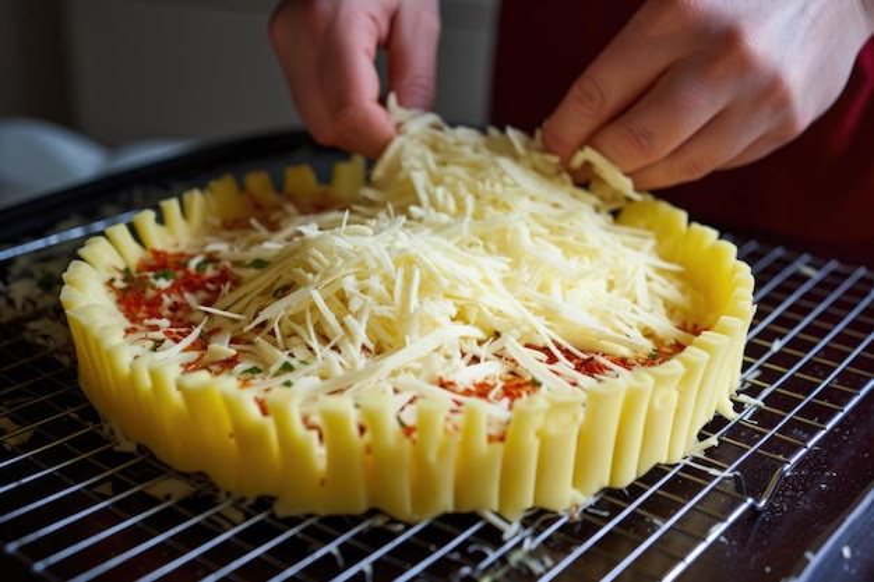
distance from the surface at (612, 257) to the quiche at (413, 331) is roughly 110 mm
distance from the surface at (538, 147) to the surface at (802, 45) is roughly 123 mm
Comparing how far the quiche at (413, 331) and the surface at (635, 119) are from the camera, the farther is the surface at (635, 119).
The camera is separated from the surface at (538, 147) by 680 mm.
